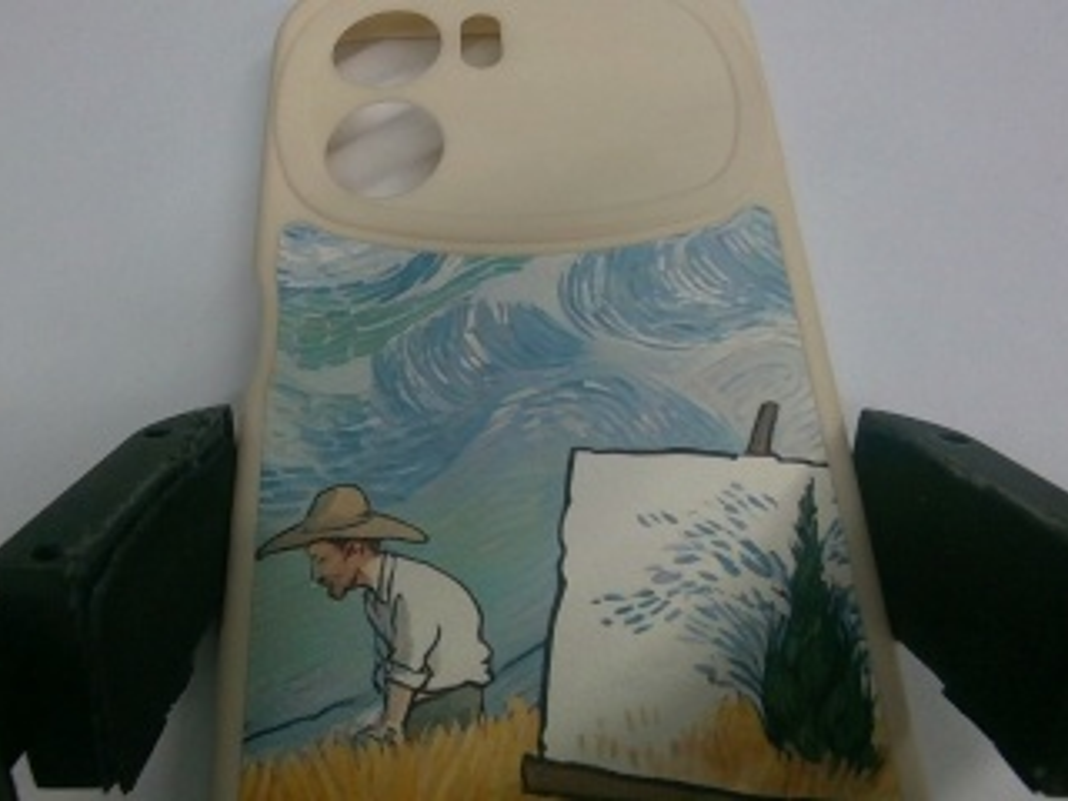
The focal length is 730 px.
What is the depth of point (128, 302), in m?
0.120
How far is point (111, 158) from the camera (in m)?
0.131
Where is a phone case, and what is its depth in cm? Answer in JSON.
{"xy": [552, 605], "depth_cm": 8.7}
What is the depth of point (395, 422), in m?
0.096
